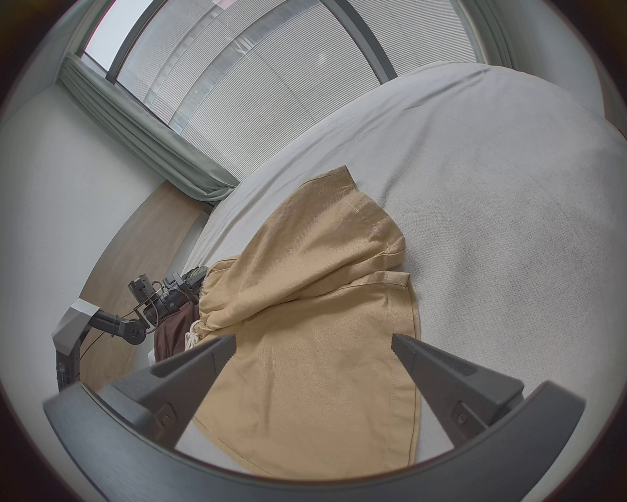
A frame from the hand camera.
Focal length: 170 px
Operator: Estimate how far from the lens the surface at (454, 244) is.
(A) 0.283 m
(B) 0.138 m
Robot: B
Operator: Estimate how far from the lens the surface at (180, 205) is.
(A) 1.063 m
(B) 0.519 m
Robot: A
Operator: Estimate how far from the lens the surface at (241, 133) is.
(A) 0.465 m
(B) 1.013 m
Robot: B
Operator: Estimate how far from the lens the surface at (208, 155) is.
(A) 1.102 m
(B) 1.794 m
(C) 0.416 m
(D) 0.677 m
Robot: A
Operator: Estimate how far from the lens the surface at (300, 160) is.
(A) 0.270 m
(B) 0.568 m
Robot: B
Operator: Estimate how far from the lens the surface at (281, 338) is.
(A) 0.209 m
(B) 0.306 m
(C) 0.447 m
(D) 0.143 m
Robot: A
